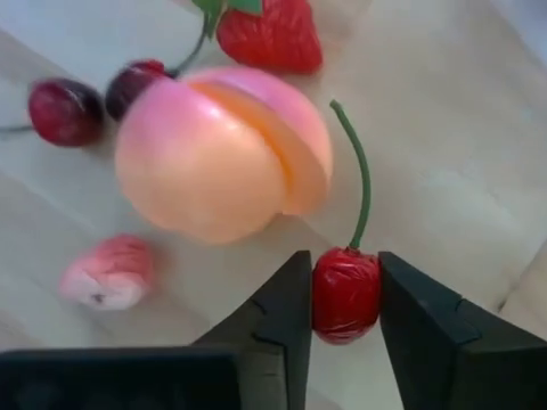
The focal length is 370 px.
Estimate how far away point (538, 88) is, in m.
0.127
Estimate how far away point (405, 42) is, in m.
0.134
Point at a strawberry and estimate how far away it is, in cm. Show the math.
Location: (270, 33)
Edge pixels: (215, 37), (317, 37)
Size in pixels = 317 - 215 = 102 px
True size ≈ 3.2 cm
Distance = focal length × true size / size in pixels = 370 × 3.2 / 102 = 11.6 cm
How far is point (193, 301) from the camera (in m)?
0.137
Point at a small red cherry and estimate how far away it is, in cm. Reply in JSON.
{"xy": [345, 293], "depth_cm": 10.1}
